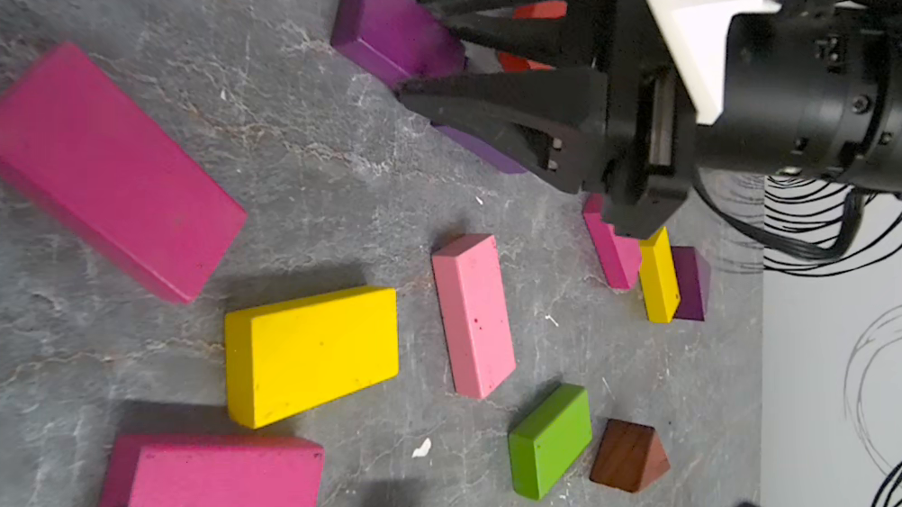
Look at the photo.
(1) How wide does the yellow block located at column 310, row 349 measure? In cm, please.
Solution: 3.1
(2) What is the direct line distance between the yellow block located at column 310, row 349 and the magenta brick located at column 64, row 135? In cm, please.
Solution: 8.9
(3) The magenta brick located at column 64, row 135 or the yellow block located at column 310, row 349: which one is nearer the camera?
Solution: magenta brick
